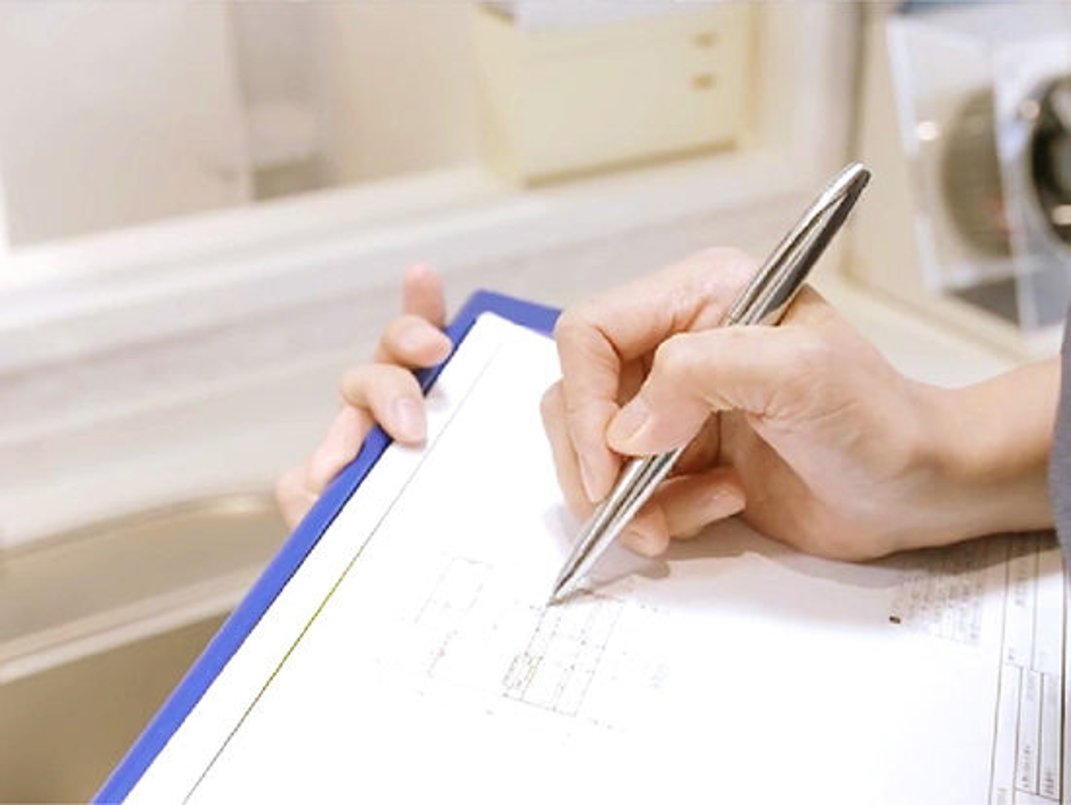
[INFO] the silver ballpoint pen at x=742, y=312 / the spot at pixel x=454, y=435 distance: 9.2 cm
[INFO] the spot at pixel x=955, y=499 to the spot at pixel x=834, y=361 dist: 5.7 cm
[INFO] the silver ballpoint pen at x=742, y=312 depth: 47.8 cm
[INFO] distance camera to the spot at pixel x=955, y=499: 49.3 cm
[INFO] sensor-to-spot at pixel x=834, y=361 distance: 46.5 cm
